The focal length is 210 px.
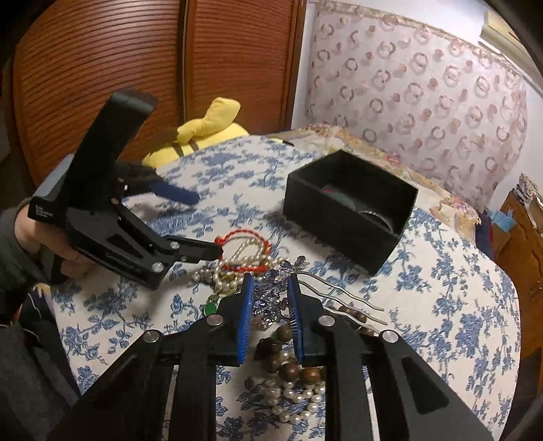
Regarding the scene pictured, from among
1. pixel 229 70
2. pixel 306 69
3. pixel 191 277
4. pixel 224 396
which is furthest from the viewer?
pixel 306 69

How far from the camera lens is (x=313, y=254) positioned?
0.21 meters

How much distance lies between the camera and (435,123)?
1234 millimetres

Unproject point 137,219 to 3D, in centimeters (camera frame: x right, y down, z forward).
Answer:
(-9.6, -0.6, 13.0)

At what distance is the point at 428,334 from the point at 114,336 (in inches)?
11.36

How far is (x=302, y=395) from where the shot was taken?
0.361 feet

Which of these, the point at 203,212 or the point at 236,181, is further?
the point at 236,181

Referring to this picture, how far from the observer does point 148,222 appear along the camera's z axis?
22.4 centimetres

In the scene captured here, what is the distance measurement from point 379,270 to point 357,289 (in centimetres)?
3.9

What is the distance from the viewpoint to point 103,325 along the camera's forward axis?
12.7 centimetres

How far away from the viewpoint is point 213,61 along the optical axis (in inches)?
26.17

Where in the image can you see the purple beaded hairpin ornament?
(272, 295)

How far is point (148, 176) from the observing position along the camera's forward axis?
0.618ft

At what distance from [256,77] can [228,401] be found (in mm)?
1218

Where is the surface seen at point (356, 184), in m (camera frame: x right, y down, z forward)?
(0.124, -0.065, 0.280)

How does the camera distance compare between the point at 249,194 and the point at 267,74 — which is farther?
the point at 267,74

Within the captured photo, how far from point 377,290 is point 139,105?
237mm

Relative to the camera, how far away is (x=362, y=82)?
1483 mm
